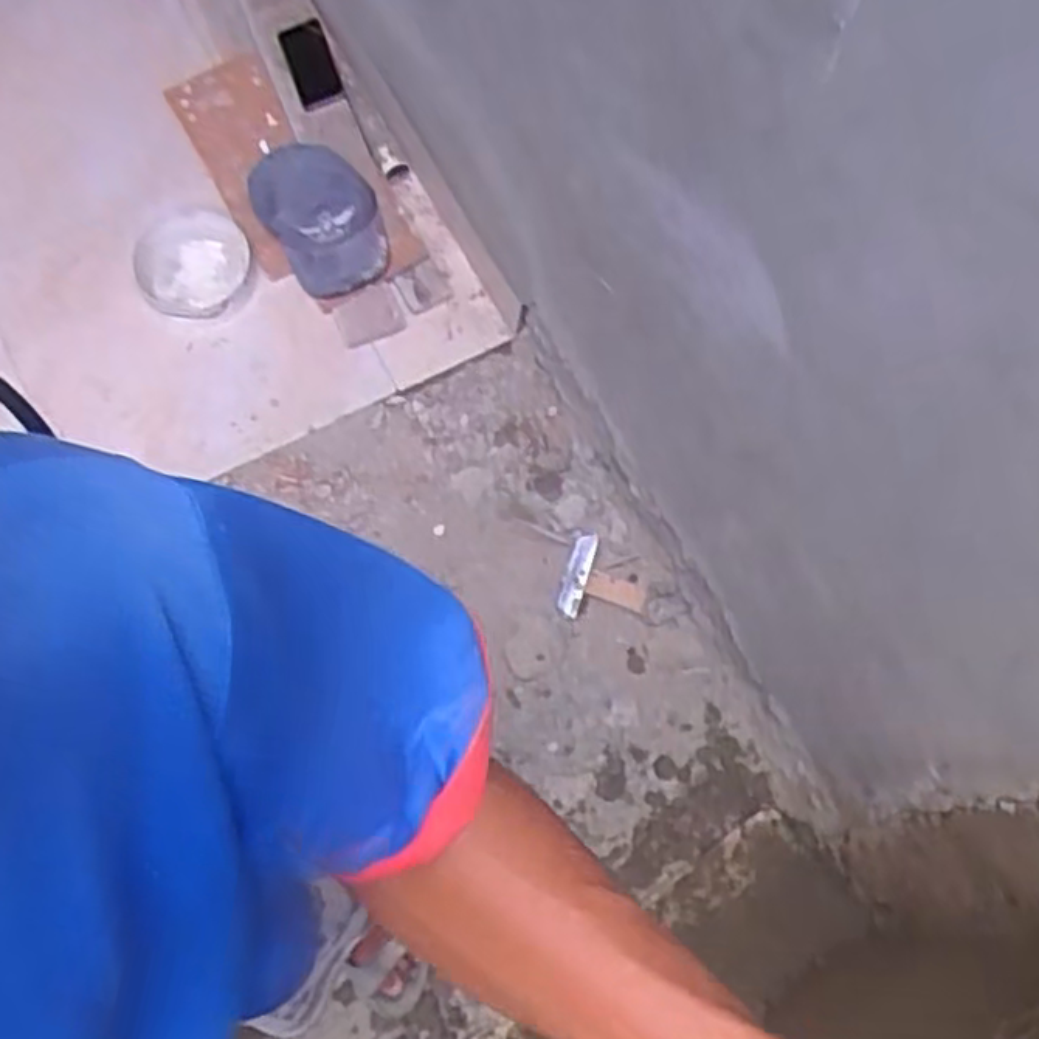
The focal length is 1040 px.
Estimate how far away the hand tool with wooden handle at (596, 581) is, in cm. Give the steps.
Edge pixels: (557, 595), (646, 594)
Actual size ≈ 12.6 cm
Size in the image = sqrt((646 - 557)^2 + (595 - 594)^2) = 89 px
Depth = focal length * actual size / size in the image = 1040 * 12.6 / 89 = 147.2 cm
